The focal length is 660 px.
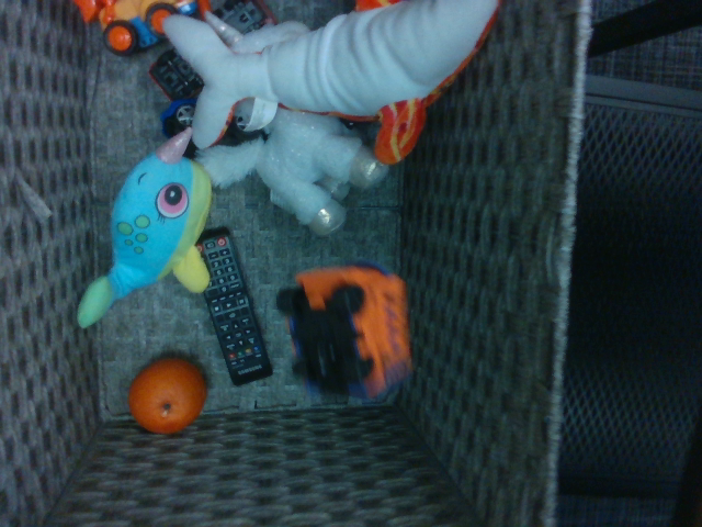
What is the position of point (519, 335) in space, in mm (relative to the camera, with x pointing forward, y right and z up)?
(445, 111, -52)

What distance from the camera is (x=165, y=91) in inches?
24.07

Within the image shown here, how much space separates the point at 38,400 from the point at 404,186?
1.251 feet

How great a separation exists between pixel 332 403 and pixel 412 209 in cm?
22.5

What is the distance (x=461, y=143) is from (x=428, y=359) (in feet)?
0.661

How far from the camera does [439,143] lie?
0.581m

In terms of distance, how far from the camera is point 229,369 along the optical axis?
668 millimetres

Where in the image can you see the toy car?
(348,343)

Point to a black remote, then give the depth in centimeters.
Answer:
(233, 306), 65.8 centimeters

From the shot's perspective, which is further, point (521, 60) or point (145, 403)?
point (145, 403)

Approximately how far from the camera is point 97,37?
619 mm

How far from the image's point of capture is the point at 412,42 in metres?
0.440

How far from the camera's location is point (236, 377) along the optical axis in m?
0.672

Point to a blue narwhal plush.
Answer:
(147, 224)

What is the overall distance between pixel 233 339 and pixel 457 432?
244 mm

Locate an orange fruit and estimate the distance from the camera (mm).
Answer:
(168,394), 623 mm

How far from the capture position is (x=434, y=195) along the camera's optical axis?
59.2 centimetres

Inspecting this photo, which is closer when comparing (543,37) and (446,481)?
(543,37)

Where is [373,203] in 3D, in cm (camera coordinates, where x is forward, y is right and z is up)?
(67.9, 2.2, 5.5)

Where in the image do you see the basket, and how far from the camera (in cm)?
(484, 220), 49.6 cm

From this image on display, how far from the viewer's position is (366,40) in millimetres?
452

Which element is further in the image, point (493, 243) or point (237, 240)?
point (237, 240)
